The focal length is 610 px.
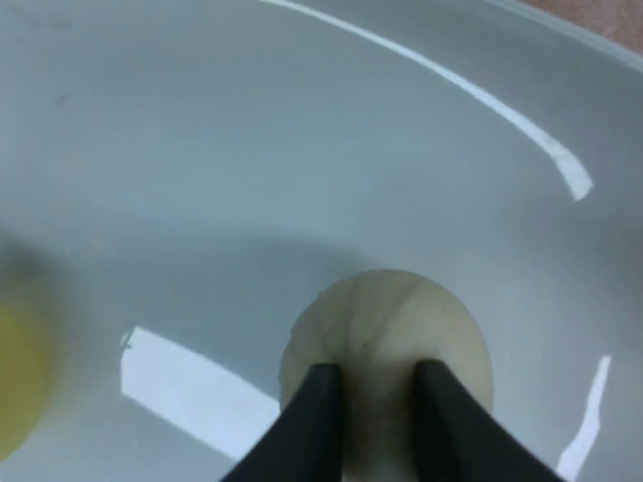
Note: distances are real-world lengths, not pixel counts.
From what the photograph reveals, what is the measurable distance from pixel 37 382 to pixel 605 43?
19.6 cm

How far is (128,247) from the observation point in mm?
201

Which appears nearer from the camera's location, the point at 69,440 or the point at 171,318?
the point at 171,318

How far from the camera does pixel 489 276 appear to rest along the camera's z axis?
156 mm

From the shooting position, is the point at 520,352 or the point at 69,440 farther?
the point at 69,440

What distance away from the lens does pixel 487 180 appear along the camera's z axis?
0.504 ft

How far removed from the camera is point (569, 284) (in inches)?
5.81

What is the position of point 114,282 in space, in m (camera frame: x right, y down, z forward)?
(-0.068, 0.014, 0.205)

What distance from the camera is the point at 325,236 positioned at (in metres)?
0.173

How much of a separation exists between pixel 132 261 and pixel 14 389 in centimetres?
5.5

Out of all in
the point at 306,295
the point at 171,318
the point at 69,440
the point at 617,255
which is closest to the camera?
the point at 617,255

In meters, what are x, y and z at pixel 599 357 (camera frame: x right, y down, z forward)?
(0.068, 0.028, 0.145)

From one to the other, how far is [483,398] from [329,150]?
3.15 inches

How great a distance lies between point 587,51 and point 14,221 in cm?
18.9

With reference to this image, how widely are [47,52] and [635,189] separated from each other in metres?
0.182

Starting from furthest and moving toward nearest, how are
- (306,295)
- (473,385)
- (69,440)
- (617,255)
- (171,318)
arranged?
(69,440), (171,318), (306,295), (617,255), (473,385)

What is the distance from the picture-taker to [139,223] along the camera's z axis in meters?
0.199

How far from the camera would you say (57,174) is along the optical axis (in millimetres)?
209

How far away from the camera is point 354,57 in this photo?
0.165 m

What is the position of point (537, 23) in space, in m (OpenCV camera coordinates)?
(0.050, -0.050, 0.139)

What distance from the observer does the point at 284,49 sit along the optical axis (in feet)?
0.568

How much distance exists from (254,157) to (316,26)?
0.134 ft
